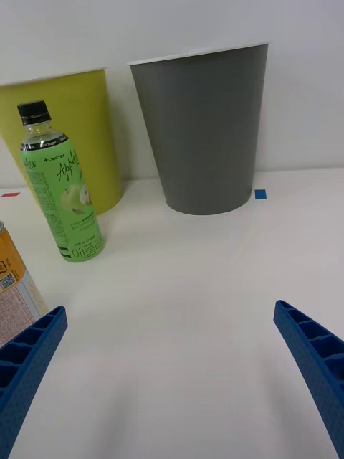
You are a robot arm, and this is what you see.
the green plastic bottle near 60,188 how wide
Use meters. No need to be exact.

0.06 meters

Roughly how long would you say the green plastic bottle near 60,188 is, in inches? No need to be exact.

8 inches

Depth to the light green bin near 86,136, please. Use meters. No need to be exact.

0.43 meters

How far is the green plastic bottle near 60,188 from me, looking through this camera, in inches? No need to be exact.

13 inches

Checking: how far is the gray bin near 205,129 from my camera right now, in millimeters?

380 millimeters

